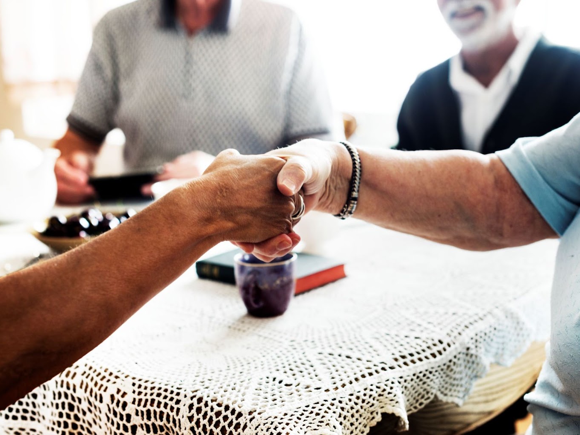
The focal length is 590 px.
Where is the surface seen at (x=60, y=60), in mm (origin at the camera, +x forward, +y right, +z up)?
(3654, -1442, 984)

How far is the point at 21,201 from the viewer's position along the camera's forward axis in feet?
3.99

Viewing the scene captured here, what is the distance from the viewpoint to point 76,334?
586mm

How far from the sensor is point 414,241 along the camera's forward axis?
1179 millimetres

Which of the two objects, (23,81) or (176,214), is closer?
(176,214)

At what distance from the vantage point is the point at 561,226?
0.87 m

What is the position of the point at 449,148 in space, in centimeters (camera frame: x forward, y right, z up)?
(171, 46, 20)

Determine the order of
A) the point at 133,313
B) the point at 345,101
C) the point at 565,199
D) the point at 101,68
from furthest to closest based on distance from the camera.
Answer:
the point at 345,101
the point at 101,68
the point at 565,199
the point at 133,313

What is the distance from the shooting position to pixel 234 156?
2.79 ft

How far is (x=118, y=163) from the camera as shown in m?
2.52

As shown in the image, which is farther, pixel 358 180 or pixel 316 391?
pixel 358 180

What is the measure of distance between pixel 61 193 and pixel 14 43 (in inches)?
117

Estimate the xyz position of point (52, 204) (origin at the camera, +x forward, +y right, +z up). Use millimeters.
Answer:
(1285, -524, 30)

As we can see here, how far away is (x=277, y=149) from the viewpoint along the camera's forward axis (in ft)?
2.95

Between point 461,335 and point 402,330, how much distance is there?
80mm

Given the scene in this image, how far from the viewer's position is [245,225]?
804mm

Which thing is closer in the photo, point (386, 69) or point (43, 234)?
point (43, 234)

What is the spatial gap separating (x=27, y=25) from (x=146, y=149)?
240cm

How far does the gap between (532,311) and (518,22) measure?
3.38 ft

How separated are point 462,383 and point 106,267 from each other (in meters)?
0.48

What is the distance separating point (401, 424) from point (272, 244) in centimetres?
29

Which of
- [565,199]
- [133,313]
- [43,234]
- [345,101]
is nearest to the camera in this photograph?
[133,313]

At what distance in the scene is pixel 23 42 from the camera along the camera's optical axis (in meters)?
3.81
